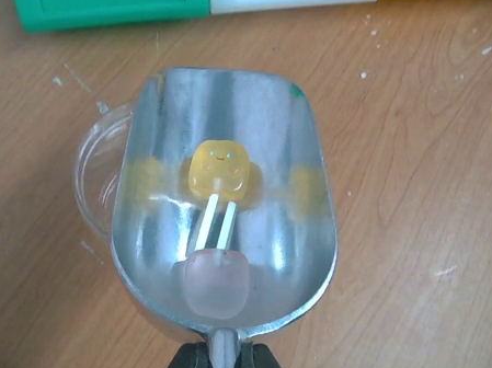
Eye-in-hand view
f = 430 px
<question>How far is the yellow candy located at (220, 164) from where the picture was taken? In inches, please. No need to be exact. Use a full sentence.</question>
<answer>Seen from the camera, the yellow candy located at (220, 164) lies at a depth of 6in.</answer>
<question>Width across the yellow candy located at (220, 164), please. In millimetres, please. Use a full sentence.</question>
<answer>The physical width of the yellow candy located at (220, 164) comes out to 19mm.</answer>
